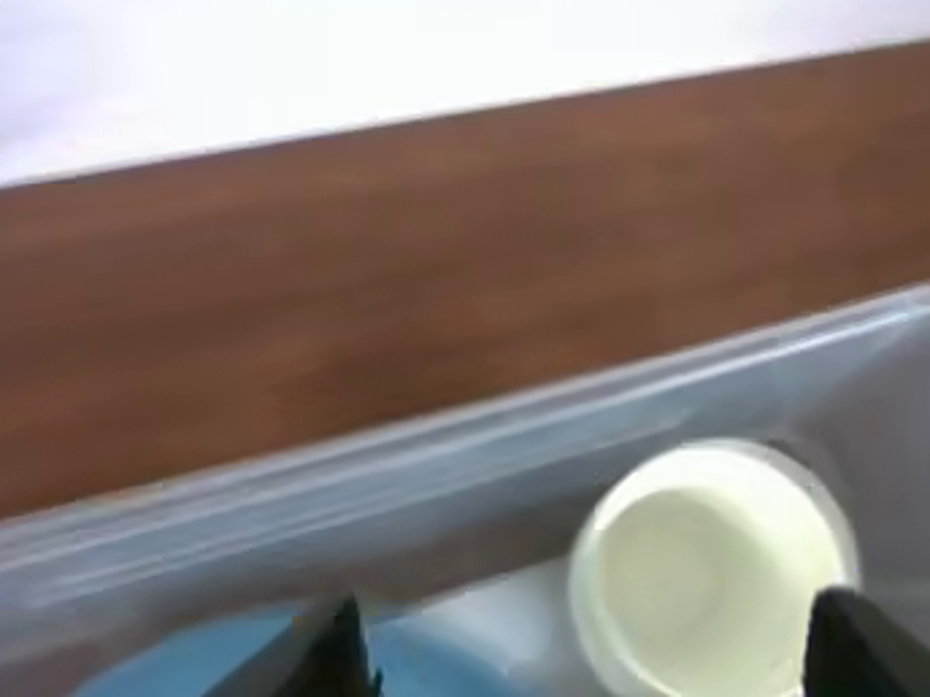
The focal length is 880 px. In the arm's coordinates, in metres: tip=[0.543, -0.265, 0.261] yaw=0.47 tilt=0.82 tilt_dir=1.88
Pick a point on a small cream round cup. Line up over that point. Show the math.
Small cream round cup: pixel (709, 582)
Spot straight below the gripper: (478, 645)
Offset right in the picture ≈ 0.058 m
Offset up in the picture ≈ 0.017 m
Picture right, in the arm's axes = (cos(yaw), sin(yaw)) = (cos(0.47), sin(0.47)) = (0.892, 0.453)
Picture up, in the arm's axes = (-sin(yaw), cos(yaw)) = (-0.453, 0.892)
Move = offset right × picture right + offset up × picture up = 0.058 × (0.892, 0.453) + 0.017 × (-0.453, 0.892) = (0.044, 0.041) m
Goal = tip + move = (0.543, -0.265) + (0.044, 0.041) = (0.587, -0.224) m
Length of the move = √(0.044² + 0.041²) = 0.060 m
Lined up already (within 0.02 m)? 0.060 ≥ 0.02, so no
